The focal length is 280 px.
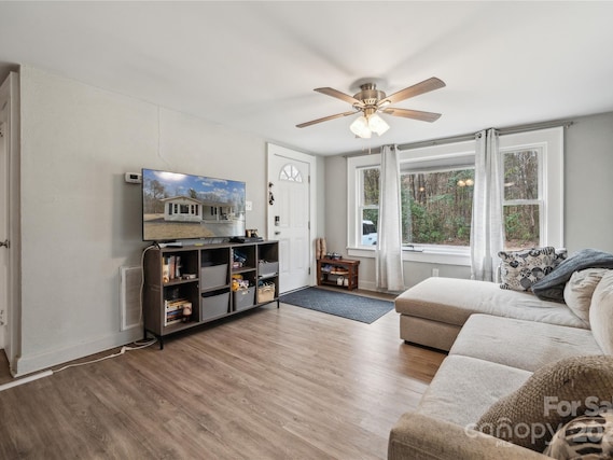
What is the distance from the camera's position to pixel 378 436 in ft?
4.84

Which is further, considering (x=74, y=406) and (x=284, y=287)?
(x=284, y=287)

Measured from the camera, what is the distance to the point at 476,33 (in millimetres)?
1700

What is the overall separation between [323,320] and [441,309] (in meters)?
1.32

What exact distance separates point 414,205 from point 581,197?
1869mm

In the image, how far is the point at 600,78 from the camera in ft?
7.27

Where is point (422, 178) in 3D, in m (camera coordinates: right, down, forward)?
(1.77, -0.78, 4.25)

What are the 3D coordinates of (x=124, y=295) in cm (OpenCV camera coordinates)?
(-168, 61, 262)

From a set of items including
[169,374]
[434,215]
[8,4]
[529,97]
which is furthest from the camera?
[434,215]

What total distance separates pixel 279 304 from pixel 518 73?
3.39 m

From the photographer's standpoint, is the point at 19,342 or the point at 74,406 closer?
the point at 74,406

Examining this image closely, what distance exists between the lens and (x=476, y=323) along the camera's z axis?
6.37 feet

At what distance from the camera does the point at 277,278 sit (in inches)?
146

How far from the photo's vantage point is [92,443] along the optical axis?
147 cm

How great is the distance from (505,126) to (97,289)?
4.71 metres

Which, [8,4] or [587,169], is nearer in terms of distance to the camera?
[8,4]

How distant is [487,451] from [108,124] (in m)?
3.22

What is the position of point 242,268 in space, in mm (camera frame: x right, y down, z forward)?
(-759, 465, 3376)

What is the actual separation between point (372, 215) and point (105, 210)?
12.0ft

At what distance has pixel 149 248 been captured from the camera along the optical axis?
2.68 metres

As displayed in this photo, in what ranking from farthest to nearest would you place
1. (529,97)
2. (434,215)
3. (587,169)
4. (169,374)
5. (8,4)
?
(434,215), (587,169), (529,97), (169,374), (8,4)

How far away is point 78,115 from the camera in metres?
2.35

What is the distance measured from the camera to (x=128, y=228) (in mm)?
2658
